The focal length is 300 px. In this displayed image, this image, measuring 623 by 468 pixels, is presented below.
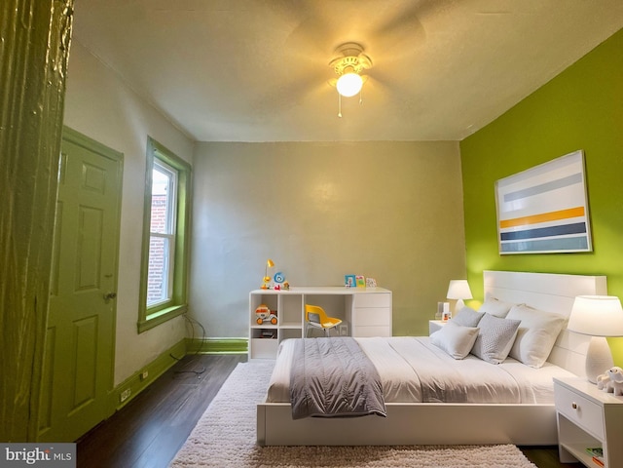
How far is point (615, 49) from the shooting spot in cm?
202

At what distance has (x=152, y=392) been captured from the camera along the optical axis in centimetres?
275

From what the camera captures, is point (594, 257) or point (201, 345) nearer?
point (594, 257)

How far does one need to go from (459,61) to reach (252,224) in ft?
9.04

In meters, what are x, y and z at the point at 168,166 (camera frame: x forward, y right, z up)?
(3.61, -1.69, 0.80)

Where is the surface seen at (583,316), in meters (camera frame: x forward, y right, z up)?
(1.86, 1.67, -0.50)

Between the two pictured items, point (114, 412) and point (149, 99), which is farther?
point (149, 99)

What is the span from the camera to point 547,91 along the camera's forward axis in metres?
2.56

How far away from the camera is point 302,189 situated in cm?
395

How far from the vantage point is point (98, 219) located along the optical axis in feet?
7.41

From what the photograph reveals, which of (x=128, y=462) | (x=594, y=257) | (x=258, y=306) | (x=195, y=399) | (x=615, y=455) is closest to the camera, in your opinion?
(x=615, y=455)

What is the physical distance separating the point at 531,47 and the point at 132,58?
2.89 m

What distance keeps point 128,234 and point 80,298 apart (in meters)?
0.72

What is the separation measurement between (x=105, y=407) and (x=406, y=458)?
2171 mm

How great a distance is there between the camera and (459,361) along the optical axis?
7.48ft

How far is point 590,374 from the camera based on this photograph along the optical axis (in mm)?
1861

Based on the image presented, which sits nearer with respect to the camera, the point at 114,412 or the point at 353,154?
the point at 114,412

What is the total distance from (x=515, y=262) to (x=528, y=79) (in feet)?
5.33

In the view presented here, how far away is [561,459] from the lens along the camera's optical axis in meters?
1.84

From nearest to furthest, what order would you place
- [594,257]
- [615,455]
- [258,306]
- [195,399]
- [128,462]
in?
[615,455] → [128,462] → [594,257] → [195,399] → [258,306]

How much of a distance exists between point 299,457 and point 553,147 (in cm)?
301

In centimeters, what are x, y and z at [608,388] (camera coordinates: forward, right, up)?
(171, 168, -87)

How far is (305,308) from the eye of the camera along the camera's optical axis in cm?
338
